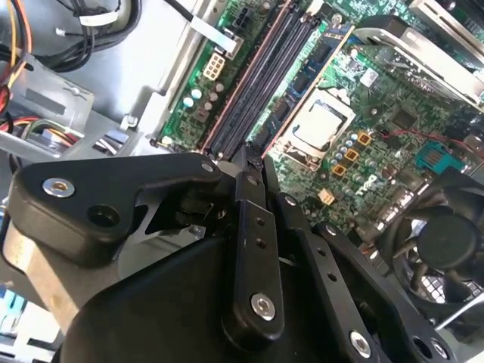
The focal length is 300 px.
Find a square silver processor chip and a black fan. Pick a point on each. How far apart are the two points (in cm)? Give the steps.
Square silver processor chip: at (321, 125), depth ≈ 26.7 cm
Black fan: at (446, 242), depth ≈ 21.8 cm
Difference in the image plane ≈ 12.3 cm
Depth difference = 26.7 − 21.8 = 4.9 cm
Straight-line distance = √(difference in the image plane² + depth difference²) = √(12.3² + 4.9²) = 13.2 cm
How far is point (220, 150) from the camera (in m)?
0.271
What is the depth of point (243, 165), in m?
0.138
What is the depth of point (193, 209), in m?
0.108
